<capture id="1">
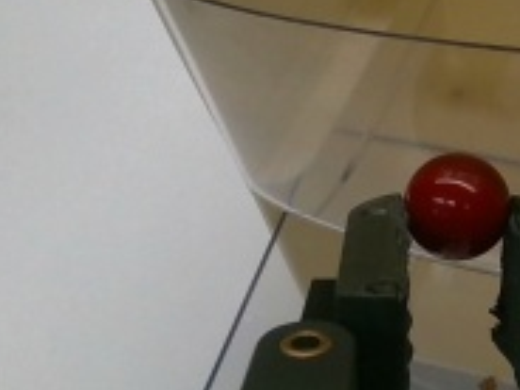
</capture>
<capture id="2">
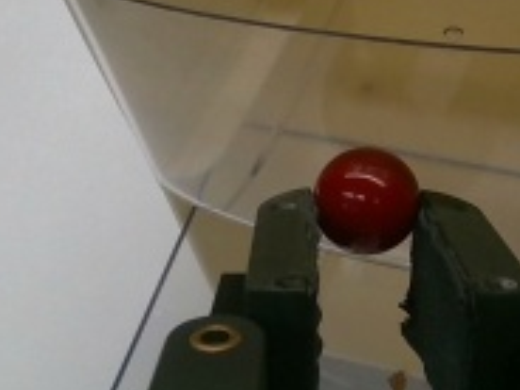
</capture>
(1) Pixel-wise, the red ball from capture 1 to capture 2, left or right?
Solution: left
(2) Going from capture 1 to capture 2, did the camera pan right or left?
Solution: right
